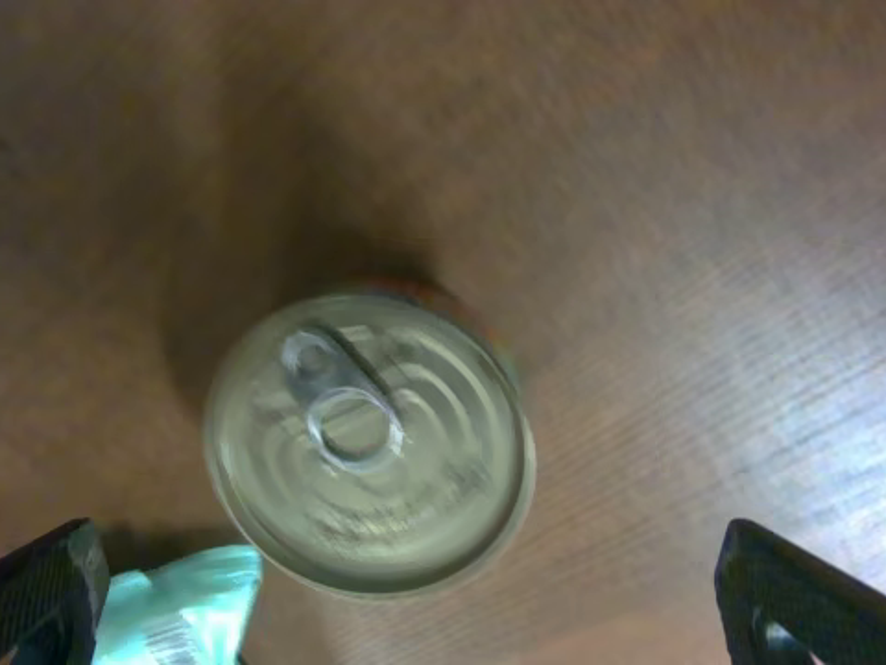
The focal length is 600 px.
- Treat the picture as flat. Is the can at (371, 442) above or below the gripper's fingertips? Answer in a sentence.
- In the picture, the can at (371, 442) is above the gripper's fingertips.
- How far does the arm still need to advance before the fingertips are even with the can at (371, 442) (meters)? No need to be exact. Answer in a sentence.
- In the pointing direction, the distance still to close between the jaws and the can at (371, 442) is 0.04 meters.
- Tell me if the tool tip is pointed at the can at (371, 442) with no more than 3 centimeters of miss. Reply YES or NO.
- YES
